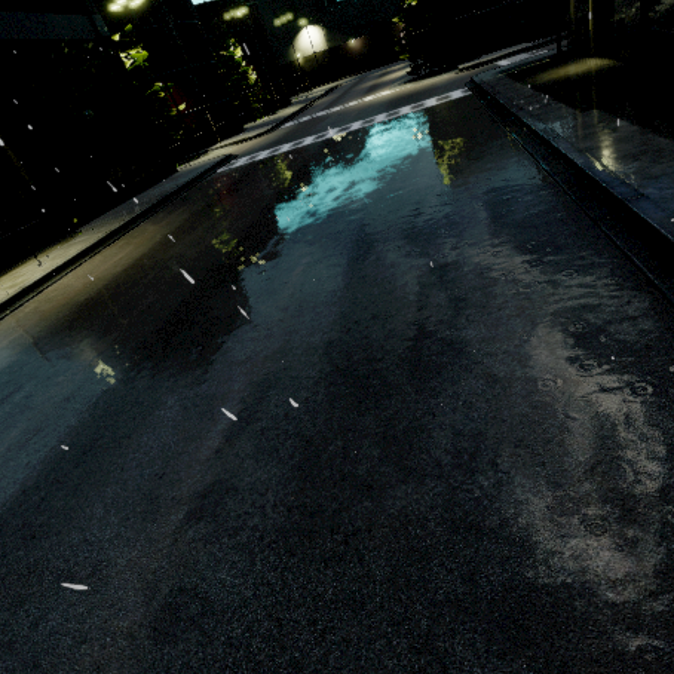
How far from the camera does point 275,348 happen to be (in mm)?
7191

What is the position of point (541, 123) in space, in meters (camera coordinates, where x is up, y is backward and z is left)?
(5.71, -12.62, -5.54)

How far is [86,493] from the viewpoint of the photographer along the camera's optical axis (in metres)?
5.65

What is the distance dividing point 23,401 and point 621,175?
1087cm

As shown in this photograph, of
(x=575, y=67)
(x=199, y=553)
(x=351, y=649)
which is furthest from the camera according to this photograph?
(x=575, y=67)

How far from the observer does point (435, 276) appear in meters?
7.45

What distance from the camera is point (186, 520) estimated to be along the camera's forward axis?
469 centimetres

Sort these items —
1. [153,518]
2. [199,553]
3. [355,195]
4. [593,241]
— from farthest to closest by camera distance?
[355,195]
[593,241]
[153,518]
[199,553]

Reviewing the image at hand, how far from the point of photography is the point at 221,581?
12.8 feet

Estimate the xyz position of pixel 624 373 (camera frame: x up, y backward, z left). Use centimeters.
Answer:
(-35, -429, -277)

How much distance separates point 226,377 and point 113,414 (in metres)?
1.71

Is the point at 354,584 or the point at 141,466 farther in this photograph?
the point at 141,466

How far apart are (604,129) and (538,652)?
11219mm

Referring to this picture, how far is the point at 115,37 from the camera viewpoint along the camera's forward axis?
35.0 m

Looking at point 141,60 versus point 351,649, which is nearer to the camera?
point 351,649

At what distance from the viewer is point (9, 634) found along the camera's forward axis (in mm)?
4246

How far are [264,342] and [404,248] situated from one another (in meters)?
3.28

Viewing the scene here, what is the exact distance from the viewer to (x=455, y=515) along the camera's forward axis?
364 cm

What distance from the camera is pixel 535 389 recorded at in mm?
4525

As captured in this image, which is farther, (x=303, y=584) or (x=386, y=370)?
(x=386, y=370)

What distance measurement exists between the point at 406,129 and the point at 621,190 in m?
14.9

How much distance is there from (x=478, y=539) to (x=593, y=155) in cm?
871

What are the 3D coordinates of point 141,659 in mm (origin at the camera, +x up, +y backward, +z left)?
(-2408, -3569, 1434)
